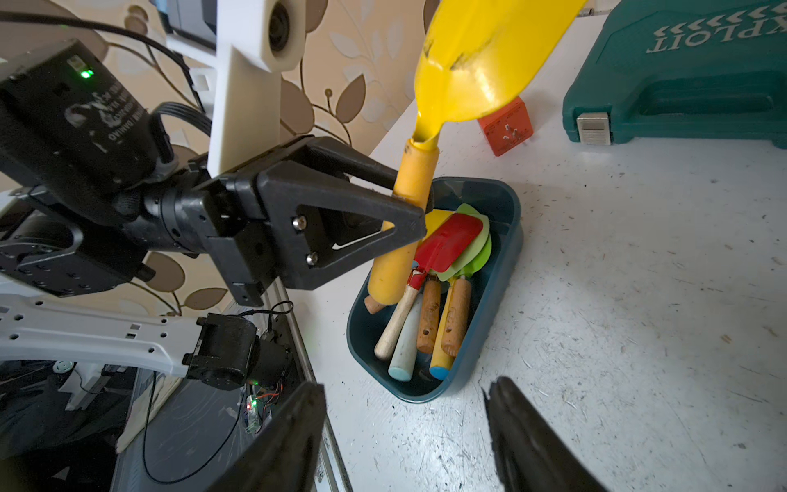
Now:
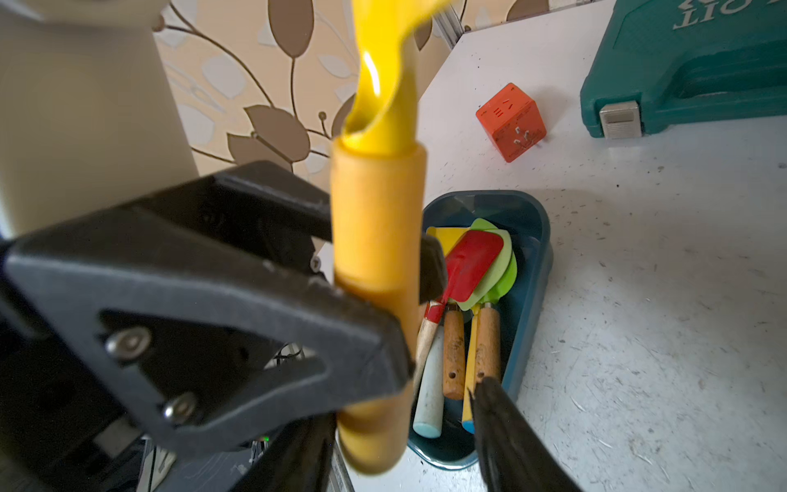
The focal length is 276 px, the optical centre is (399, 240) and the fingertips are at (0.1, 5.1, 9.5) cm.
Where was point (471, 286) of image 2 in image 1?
[450, 260]
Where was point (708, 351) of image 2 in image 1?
[632, 324]
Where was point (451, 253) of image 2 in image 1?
[436, 232]
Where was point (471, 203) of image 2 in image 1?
[459, 189]
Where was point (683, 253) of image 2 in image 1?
[626, 246]
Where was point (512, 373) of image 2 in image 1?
[473, 332]
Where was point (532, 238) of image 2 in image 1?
[507, 224]
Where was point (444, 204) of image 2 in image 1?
[435, 188]
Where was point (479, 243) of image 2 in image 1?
[462, 225]
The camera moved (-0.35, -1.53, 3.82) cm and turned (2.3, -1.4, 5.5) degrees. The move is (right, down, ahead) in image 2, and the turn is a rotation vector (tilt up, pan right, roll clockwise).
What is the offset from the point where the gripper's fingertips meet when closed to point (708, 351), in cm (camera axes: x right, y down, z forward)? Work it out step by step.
In image 1: (632, 324)
Lens distortion: small
Corrected for the turn = (632, 324) rotated by (-2.3, 1.4, -5.5) degrees = (654, 314)
Parallax in x = 654 - 708 = -54 px
Pixels from centre = 654 - 399 = 255 px
Depth = (focal length · move right - pixels from centre · move ahead) / parallax = (276 · (-0.35) - 255 · 3.82) / (-54) = (-96.6 - 974.1) / (-54) = -1070.7 / (-54) = 19.8 cm
Right of the camera ≈ 22.2 cm
Down from the camera ≈ 7.5 cm
From the fingertips = (right, down, depth) - fingertips = (22.2, 7.5, 19.8) - (0.1, 5.1, 9.5) = (22.1, 2.4, 10.3) cm
Is that point where the fingertips would close? no
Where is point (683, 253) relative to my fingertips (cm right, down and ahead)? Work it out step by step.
In image 1: (626, 246)
Lens distortion: small
Corrected for the turn = (626, 246) rotated by (-2.3, 1.4, -5.5) degrees = (638, 235)
Parallax in x = 638 - 683 = -45 px
Pixels from centre = 638 - 399 = 239 px
Depth = (focal length · move right - pixels from centre · move ahead) / parallax = (276 · (-0.35) - 239 · 3.82) / (-45) = (-96.6 - 912.98) / (-45) = -1009.58 / (-45) = 22.4 cm
Right of the camera = (x - centre x) · depth / focal length = (683 - 399) · 22.4 / 276 = 23.0 cm
Down from the camera = (y - centre y) · depth / focal length = (253 - 240) · 22.4 / 276 = 1.1 cm
From the fingertips = (right, down, depth) - fingertips = (23.0, 1.1, 22.4) - (0.1, 5.1, 9.5) = (22.9, -4.0, 12.9) cm
Is that point where the fingertips would close? no
